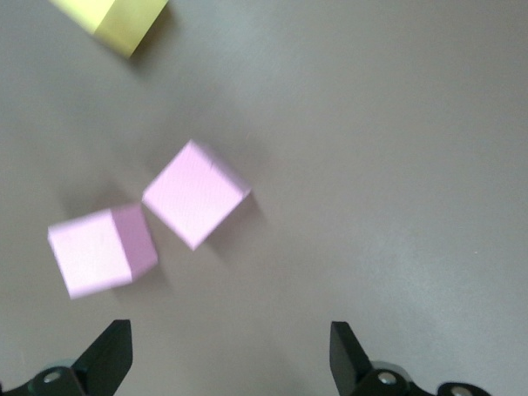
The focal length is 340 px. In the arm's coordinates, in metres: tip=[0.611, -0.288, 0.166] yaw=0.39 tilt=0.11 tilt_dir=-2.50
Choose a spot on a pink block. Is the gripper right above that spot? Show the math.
Pink block: pixel (198, 191)
Where the gripper would land: (260, 255)
Offset right in the picture ≈ -0.044 m
Offset up in the picture ≈ 0.068 m
Picture right, in the arm's axes = (cos(yaw), sin(yaw)) = (cos(0.39), sin(0.39)) = (0.925, 0.380)
Picture up, in the arm's axes = (-sin(yaw), cos(yaw)) = (-0.380, 0.925)
Move = offset right · picture right + offset up · picture up = -0.044 · (0.925, 0.380) + 0.068 · (-0.380, 0.925) = (-0.067, 0.046) m
New position = tip + move = (0.611, -0.288) + (-0.067, 0.046) = (0.544, -0.242) m
Length of the move = √((-0.067)² + 0.046²) = 0.081 m
Lined up (within 0.02 m)? 0.081 ≥ 0.02, so no
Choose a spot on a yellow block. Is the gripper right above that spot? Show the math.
Yellow block: pixel (120, 22)
Where the gripper would land: (260, 255)
Offset right in the picture ≈ -0.110 m
Offset up in the picture ≈ 0.209 m
Picture right, in the arm's axes = (cos(yaw), sin(yaw)) = (cos(0.39), sin(0.39)) = (0.925, 0.380)
Picture up, in the arm's axes = (-sin(yaw), cos(yaw)) = (-0.380, 0.925)
Move = offset right · picture right + offset up · picture up = -0.110 · (0.925, 0.380) + 0.209 · (-0.380, 0.925) = (-0.181, 0.152) m
New position = tip + move = (0.611, -0.288) + (-0.181, 0.152) = (0.430, -0.136) m
Length of the move = √((-0.181)² + 0.152²) = 0.236 m
Lined up (within 0.02 m)? 0.236 ≥ 0.02, so no
